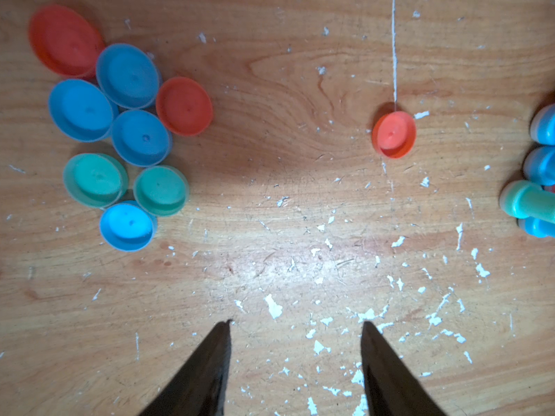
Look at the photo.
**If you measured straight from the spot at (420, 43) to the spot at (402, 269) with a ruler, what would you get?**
About 14.5 centimeters.

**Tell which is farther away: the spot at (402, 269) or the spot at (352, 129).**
The spot at (402, 269).

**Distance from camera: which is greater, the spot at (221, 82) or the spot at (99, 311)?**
The spot at (99, 311).

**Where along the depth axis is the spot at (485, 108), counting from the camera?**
About 14.7 centimeters.

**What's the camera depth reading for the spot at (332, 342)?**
About 18.7 centimeters.

